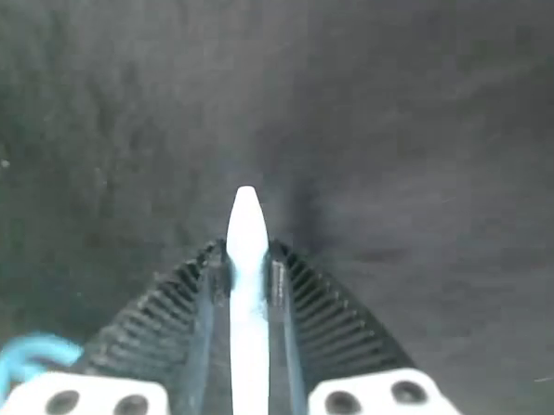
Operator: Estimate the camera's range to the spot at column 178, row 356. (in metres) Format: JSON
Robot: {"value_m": 0.087}
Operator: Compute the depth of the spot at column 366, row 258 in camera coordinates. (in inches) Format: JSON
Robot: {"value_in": 6.0}
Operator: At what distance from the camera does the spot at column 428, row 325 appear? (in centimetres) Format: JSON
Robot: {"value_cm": 16.8}
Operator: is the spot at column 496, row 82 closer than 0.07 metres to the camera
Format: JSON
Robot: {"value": false}
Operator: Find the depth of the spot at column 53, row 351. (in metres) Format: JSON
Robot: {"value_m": 0.179}
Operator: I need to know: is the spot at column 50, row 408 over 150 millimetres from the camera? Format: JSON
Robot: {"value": false}
